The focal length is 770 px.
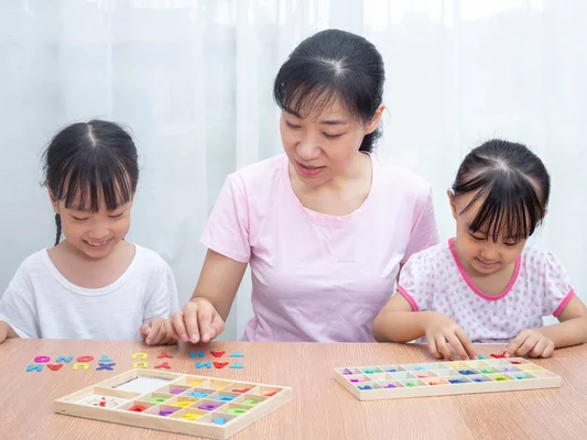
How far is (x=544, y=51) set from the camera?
2051 millimetres

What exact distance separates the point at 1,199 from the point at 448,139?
4.03 feet

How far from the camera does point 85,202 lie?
147 centimetres

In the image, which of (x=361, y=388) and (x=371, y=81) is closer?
(x=361, y=388)

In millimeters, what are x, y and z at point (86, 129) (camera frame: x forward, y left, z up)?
(1591, 430, 189)

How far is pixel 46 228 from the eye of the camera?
6.93 ft

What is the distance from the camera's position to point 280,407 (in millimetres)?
920

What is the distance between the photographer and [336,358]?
1.15 m

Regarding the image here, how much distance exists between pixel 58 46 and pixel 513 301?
137 cm

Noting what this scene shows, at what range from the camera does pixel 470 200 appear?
4.60 ft

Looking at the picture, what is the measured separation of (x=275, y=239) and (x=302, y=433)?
738 millimetres

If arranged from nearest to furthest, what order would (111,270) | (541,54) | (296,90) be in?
(296,90) → (111,270) → (541,54)

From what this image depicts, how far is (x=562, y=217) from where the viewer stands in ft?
6.83

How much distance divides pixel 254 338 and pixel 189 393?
2.14 feet

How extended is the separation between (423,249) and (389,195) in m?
0.15

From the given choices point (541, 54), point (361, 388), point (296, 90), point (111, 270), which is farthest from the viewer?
point (541, 54)

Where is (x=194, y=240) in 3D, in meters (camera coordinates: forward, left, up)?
(2.11, 0.27, -0.06)

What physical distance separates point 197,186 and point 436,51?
733mm

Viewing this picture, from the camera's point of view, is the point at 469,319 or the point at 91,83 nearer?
the point at 469,319

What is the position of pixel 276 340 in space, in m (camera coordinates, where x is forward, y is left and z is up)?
(1.57, 0.03, -0.25)

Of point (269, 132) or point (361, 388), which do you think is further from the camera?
point (269, 132)

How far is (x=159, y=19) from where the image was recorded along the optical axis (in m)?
2.06

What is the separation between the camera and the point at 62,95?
81.9 inches
